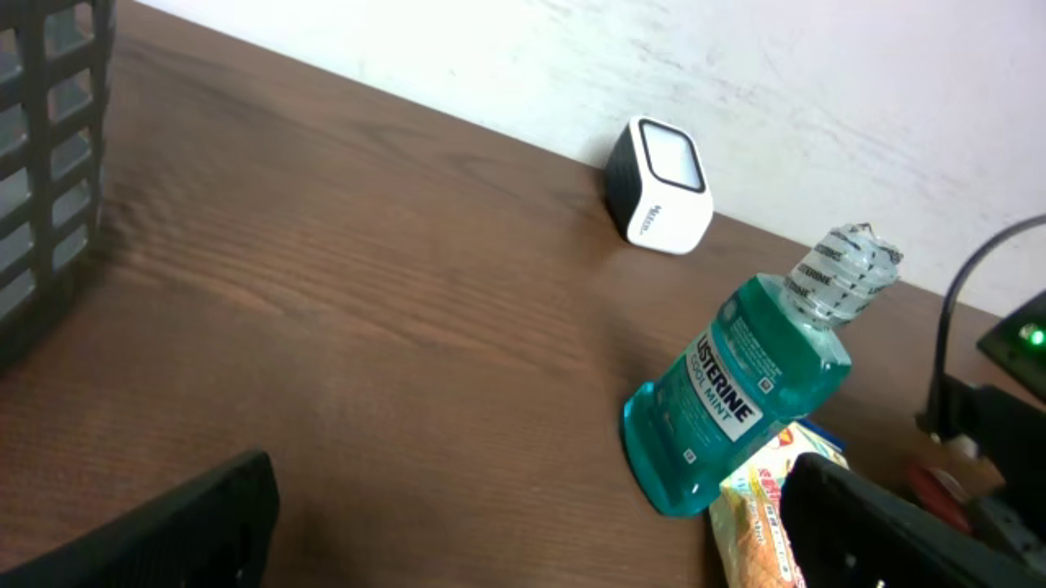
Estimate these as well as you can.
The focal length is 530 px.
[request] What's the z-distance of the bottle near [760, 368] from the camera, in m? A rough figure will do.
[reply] 0.24m.
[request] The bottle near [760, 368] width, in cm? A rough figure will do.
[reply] 6cm.
